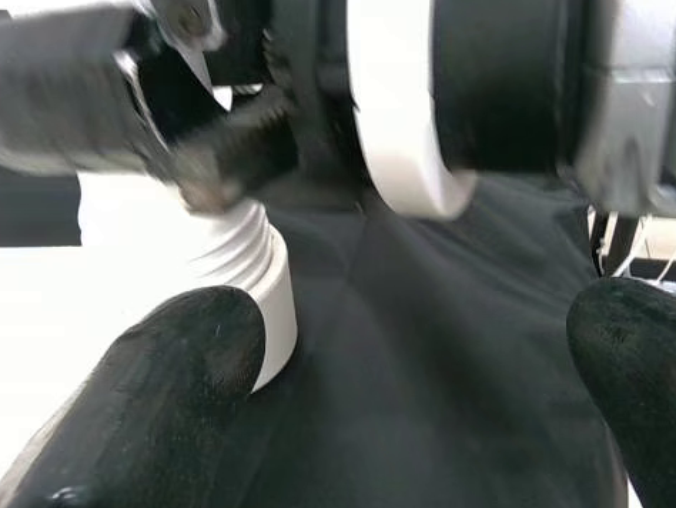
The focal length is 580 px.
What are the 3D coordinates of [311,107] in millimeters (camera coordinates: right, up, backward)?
(-3, 20, -79)

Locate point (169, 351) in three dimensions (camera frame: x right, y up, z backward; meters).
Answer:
(-0.020, -0.012, -0.071)

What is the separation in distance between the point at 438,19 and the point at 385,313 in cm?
13.7

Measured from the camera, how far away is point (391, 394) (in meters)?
0.169

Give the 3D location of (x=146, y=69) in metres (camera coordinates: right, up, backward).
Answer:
(-0.023, 0.022, -0.071)

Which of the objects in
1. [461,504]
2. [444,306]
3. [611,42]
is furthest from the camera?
[444,306]

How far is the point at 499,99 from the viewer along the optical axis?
70mm

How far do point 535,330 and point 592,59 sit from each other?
0.130m

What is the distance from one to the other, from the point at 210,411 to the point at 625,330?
0.186 ft

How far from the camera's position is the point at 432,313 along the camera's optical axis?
195 millimetres

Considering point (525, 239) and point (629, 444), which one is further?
point (525, 239)

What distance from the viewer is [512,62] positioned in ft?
0.222

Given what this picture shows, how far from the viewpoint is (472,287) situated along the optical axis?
0.203 m

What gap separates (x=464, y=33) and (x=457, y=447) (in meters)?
0.114

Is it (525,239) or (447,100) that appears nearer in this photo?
(447,100)

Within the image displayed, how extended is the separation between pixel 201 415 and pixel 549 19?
0.062m

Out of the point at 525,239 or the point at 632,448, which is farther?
the point at 525,239

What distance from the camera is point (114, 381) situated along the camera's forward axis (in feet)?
0.212

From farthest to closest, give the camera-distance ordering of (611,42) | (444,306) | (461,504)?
(444,306) > (461,504) > (611,42)

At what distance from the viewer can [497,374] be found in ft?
0.558

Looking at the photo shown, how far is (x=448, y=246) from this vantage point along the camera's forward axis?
22.5 cm

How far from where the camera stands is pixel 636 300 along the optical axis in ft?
0.268
